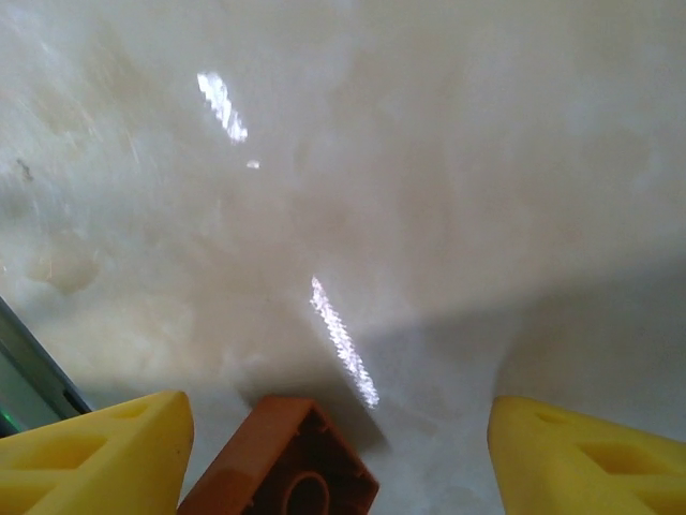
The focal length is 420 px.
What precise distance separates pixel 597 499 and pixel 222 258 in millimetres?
76

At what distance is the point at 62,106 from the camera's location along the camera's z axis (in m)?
0.081

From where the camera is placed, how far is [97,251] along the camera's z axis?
9.5 centimetres

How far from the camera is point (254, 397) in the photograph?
10.8 cm

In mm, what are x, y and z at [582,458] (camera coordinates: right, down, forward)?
(38, 30, 64)

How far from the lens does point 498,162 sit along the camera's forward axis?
0.243 feet

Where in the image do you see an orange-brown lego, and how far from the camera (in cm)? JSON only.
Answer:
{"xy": [281, 464], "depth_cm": 7.8}

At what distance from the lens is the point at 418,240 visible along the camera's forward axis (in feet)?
0.271

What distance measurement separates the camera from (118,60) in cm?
7.6

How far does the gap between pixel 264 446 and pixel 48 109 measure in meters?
0.077

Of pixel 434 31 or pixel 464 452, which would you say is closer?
pixel 434 31

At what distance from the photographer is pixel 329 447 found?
85 millimetres

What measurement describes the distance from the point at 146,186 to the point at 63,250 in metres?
0.029

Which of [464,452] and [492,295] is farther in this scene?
[464,452]

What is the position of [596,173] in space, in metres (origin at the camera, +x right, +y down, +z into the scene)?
(0.045, -0.015, 0.072)

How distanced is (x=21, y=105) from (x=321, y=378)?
0.085 m

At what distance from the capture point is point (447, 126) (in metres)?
0.073
